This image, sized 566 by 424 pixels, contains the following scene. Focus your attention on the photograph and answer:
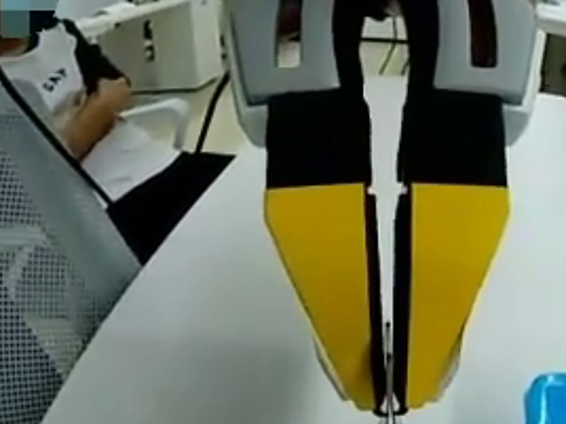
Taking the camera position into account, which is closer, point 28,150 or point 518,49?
point 518,49

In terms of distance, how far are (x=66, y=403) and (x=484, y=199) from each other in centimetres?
23.3

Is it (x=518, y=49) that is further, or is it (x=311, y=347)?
(x=311, y=347)

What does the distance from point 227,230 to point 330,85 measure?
0.244 meters

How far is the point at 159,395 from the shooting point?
0.212m

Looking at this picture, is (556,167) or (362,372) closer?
(362,372)

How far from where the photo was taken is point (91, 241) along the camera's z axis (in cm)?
28.6

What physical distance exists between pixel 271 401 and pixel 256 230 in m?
0.147

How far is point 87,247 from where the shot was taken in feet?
0.933

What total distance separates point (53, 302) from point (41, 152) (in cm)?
9.5

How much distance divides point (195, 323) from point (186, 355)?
0.024 meters

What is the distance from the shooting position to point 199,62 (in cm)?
329.0

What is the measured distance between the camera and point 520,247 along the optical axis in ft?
0.912

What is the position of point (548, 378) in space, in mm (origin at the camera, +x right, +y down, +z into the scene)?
(93, 60, 131)

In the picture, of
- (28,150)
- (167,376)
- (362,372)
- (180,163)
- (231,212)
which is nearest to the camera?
(362,372)

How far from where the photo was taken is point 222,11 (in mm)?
3763

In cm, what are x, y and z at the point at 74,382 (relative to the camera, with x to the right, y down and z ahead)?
(-12.4, 9.0, 22.3)

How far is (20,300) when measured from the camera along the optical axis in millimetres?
242

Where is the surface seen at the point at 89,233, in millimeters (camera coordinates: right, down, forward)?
(-133, 11, 285)

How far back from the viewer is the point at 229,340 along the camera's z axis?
239mm

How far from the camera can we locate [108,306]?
0.293 metres

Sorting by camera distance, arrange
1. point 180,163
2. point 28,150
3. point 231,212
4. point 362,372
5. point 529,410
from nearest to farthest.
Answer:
point 362,372
point 529,410
point 28,150
point 231,212
point 180,163

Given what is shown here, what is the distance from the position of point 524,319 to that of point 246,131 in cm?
20.4
